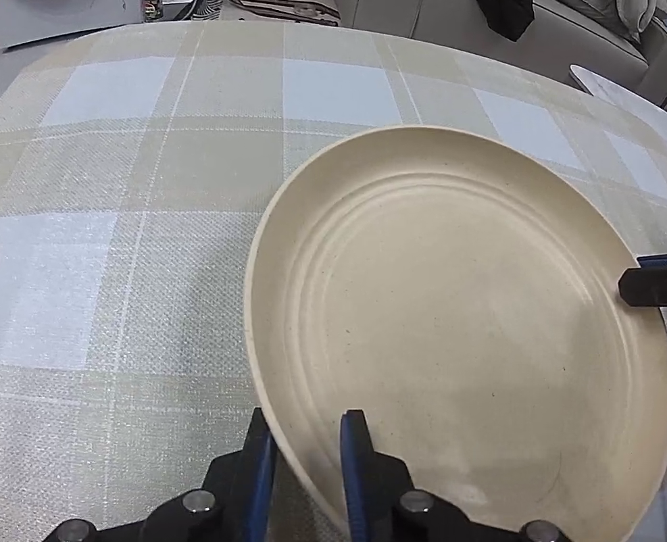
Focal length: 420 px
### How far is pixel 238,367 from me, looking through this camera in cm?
Approximately 16 centimeters

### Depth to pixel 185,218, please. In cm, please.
Approximately 20 centimeters

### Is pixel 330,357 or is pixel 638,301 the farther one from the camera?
Pixel 638,301

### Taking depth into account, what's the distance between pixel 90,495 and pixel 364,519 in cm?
Approximately 11 centimeters

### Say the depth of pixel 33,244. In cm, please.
Approximately 18 centimeters

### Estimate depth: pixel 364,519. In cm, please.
Approximately 7 centimeters

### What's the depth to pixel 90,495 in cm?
Approximately 12 centimeters

